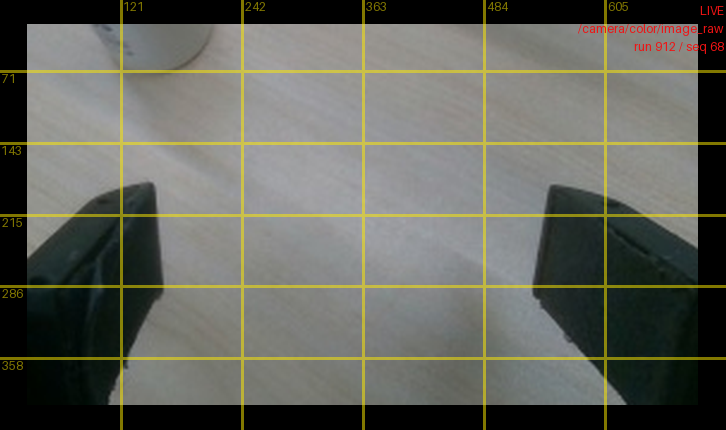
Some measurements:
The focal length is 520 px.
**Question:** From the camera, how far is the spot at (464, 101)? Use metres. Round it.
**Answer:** roughly 0.14 metres

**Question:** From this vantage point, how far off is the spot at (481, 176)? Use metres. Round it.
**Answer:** roughly 0.13 metres

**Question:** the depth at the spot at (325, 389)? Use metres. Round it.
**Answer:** roughly 0.12 metres

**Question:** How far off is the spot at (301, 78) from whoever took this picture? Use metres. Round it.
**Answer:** roughly 0.14 metres

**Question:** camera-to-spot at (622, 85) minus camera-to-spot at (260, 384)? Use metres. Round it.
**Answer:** roughly 0.03 metres

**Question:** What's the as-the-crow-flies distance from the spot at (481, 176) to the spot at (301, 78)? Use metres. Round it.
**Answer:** roughly 0.05 metres

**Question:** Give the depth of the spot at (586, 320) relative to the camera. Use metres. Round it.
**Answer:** roughly 0.09 metres

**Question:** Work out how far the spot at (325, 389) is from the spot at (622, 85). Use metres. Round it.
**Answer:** roughly 0.11 metres

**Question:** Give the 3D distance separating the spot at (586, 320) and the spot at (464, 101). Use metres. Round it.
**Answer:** roughly 0.07 metres

